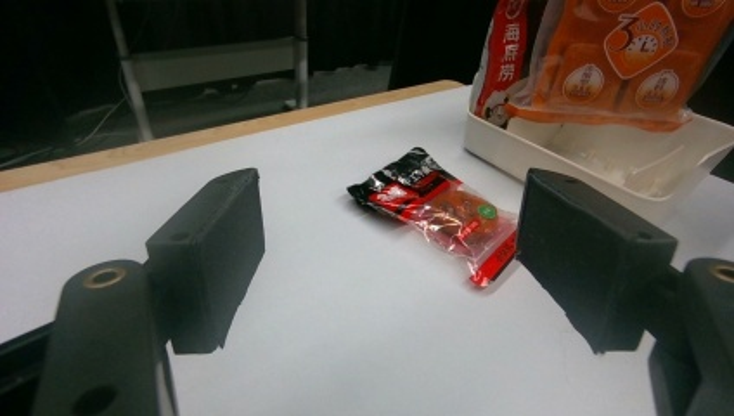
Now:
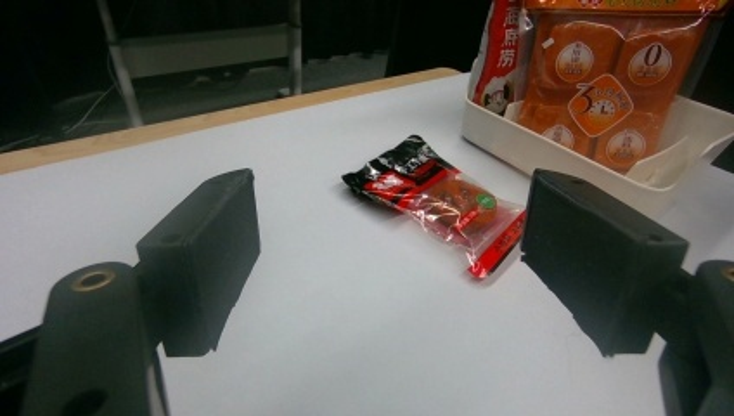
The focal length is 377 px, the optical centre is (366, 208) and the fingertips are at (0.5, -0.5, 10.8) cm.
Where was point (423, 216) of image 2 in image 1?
[426, 227]
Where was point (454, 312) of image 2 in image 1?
[456, 320]
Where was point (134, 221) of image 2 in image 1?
[146, 228]
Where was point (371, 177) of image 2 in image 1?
[375, 189]
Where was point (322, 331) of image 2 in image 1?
[327, 336]
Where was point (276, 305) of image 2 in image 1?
[281, 311]
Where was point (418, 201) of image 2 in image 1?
[421, 212]
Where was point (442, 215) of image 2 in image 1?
[444, 226]
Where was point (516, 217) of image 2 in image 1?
[517, 227]
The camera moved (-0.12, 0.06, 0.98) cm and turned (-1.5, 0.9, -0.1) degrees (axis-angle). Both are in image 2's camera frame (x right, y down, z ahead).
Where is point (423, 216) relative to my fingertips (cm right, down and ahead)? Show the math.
Match in image 1: (426, 227)
Lens distortion: small
Without the rotation = (426, 227) rotated by (1.5, -0.9, 0.1) degrees = (420, 217)
Disparity in x = 420 - 423 = -3 px, too small to triangulate
Depth by eye ≈ 32.2 cm
Right of the camera = (x - centre x) * depth / focal length = (423 - 366) * 32.2 / 377 = 4.9 cm
Down from the camera = (y - centre y) * depth / focal length = (216 - 208) * 32.2 / 377 = 0.7 cm
Offset = (right, down, depth) - fingertips = (4.9, 0.7, 32.2) - (0.5, -0.5, 10.8) = (4.4, 1.2, 21.4) cm
Would closing now pinch that exact spot? no
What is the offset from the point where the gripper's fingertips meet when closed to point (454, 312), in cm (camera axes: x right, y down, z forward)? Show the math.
Match in image 1: (456, 320)
Lens distortion: small
Without the rotation = (456, 320) rotated by (1.5, -0.9, 0.1) degrees = (449, 309)
Disparity in x = 449 - 454 = -5 px, too small to triangulate
Depth by eye ≈ 26.0 cm
Right of the camera = (x - centre x) * depth / focal length = (454 - 366) * 26.0 / 377 = 6.1 cm
Down from the camera = (y - centre y) * depth / focal length = (312 - 208) * 26.0 / 377 = 7.2 cm
Offset = (right, down, depth) - fingertips = (6.1, 7.2, 26.0) - (0.5, -0.5, 10.8) = (5.6, 7.7, 15.2) cm
Would closing now pinch that exact spot? no
